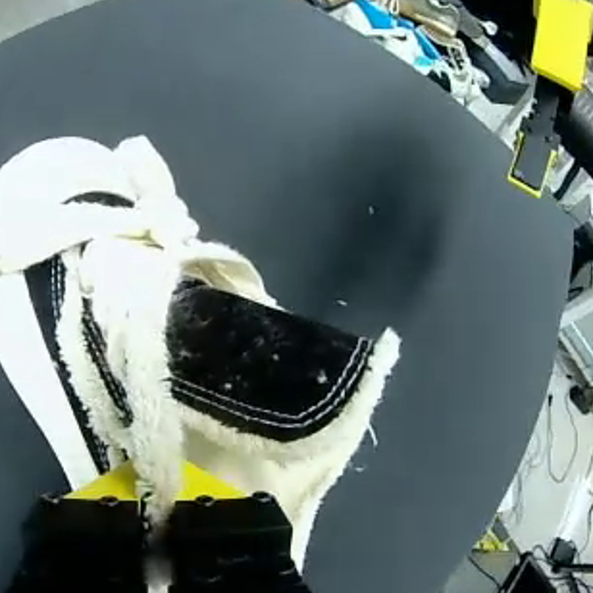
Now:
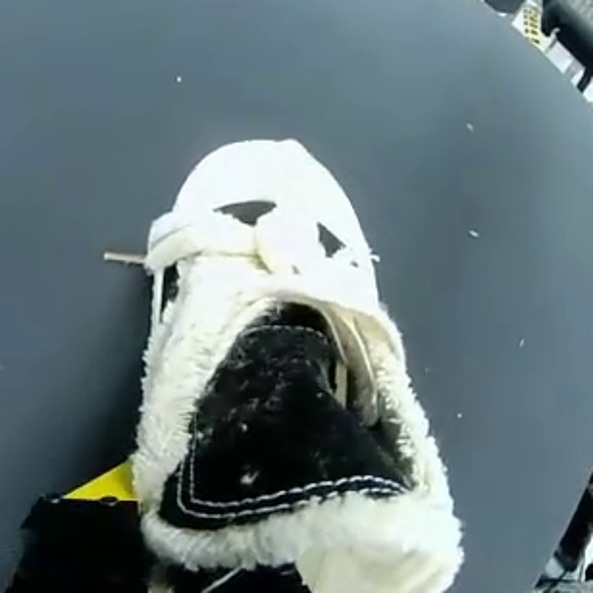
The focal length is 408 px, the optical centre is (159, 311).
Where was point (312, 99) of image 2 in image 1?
[213, 182]
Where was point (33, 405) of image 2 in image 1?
out of view
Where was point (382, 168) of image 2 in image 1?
[258, 242]
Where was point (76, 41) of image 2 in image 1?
[46, 119]
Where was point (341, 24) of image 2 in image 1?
[269, 115]
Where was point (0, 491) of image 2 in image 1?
out of view
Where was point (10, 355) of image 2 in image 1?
out of view
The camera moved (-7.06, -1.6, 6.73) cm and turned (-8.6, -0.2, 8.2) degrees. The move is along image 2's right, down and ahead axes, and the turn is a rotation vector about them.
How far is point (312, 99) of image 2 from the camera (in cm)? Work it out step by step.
Same point in image 1: (213, 182)
Lens distortion: too large to triangulate
Depth ≈ 21.7 cm
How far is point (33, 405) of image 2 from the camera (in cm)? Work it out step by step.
Same point in image 1: out of view, so can't triangulate
Depth ≈ 17.9 cm
